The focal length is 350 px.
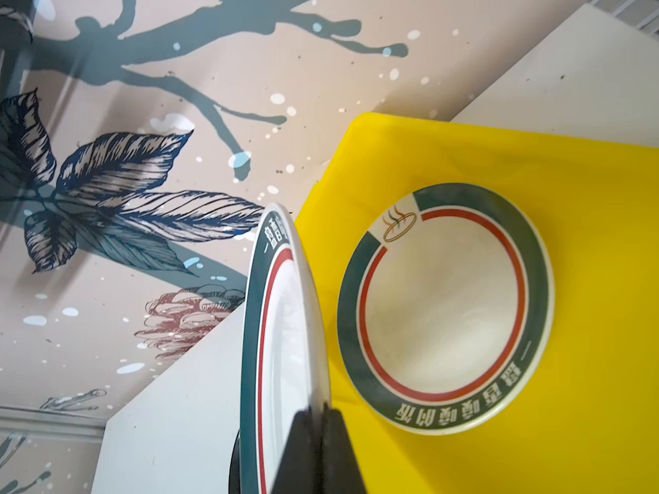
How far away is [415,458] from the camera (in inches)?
11.41

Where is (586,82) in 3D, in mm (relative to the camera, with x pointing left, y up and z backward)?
(-216, 131, -299)

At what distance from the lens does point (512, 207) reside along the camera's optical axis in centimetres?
27.7

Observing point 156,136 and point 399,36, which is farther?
point 156,136

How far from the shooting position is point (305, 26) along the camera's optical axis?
32.3 cm

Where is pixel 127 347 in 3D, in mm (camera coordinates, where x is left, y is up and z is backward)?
(383, -176, -670)

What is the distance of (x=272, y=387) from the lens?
187mm

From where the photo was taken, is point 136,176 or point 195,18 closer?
point 195,18

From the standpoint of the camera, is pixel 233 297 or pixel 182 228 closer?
pixel 182 228

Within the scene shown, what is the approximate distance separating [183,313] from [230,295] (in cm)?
9.6

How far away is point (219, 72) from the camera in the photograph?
34.3 cm

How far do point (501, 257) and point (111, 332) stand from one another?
2.117 ft

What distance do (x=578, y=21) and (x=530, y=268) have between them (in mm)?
233

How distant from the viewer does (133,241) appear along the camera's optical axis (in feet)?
1.607

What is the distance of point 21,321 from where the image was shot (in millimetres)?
574

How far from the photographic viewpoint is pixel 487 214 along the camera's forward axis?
0.951 feet

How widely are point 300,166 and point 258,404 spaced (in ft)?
0.979
